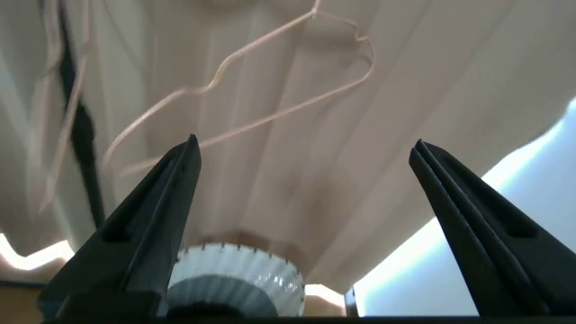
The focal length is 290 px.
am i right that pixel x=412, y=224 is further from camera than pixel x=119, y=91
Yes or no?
yes
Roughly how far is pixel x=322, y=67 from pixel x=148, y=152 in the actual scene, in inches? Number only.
16.2
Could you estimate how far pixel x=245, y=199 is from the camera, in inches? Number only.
30.2
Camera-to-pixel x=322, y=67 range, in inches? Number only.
20.3
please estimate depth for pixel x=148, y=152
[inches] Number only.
24.9
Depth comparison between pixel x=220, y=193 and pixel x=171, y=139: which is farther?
pixel x=220, y=193
